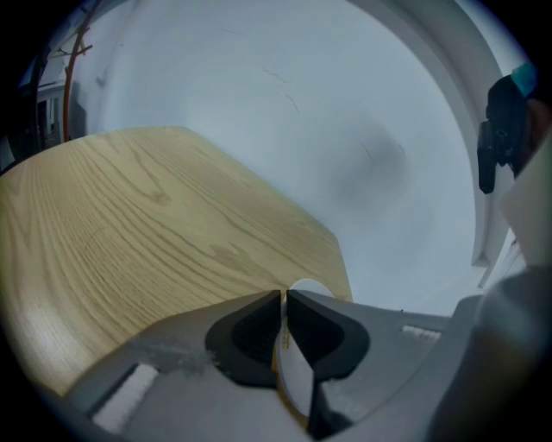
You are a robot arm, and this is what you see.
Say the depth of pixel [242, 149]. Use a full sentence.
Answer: From the lens, pixel [242, 149] is about 31.0 centimetres away.
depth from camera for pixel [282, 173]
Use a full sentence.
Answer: Measured from the camera, pixel [282, 173] is 32.9 centimetres away.
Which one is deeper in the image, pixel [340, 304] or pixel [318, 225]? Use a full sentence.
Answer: Of pixel [318, 225] and pixel [340, 304], the one with the larger depth is pixel [318, 225].
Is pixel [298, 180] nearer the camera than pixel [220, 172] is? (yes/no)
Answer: no
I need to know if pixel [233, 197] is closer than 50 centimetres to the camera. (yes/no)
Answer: yes
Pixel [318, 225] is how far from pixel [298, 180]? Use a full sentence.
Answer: The real-world distance between pixel [298, 180] and pixel [318, 225] is approximately 13.7 centimetres.
